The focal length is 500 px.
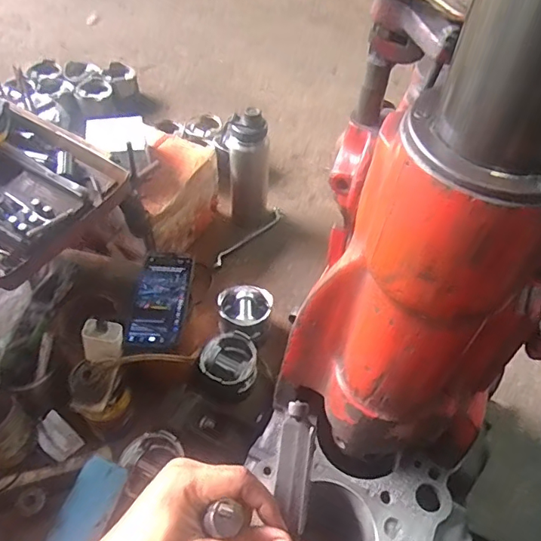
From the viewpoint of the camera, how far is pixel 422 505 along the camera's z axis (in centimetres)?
46.6

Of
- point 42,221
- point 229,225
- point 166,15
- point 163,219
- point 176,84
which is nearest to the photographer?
point 42,221

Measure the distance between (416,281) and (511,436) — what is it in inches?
27.63

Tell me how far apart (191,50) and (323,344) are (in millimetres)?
1386

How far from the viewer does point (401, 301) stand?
28.5cm

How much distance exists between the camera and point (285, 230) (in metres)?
1.076

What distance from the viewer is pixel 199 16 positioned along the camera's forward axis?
67.11 inches

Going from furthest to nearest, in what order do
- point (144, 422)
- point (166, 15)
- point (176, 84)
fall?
1. point (166, 15)
2. point (176, 84)
3. point (144, 422)

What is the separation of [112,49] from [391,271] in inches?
58.19

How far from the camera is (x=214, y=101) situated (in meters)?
1.408

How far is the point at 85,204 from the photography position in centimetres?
59.8

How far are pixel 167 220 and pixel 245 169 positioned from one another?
0.608 ft

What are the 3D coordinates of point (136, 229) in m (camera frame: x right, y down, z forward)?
(-0.183, -0.056, 0.695)

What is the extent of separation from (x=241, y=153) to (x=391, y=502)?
2.231 feet

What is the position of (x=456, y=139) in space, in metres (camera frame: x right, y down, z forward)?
(0.084, -0.059, 0.223)

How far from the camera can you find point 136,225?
689 mm

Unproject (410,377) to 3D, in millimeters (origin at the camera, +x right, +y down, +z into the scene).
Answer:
(96, 74, 344)

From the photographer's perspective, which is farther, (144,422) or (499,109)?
(144,422)

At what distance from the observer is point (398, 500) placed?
0.471 metres

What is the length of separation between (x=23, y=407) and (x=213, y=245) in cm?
50.0

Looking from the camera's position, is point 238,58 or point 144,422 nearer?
point 144,422

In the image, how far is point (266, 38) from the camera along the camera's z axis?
1612 millimetres

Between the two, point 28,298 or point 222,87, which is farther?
point 222,87
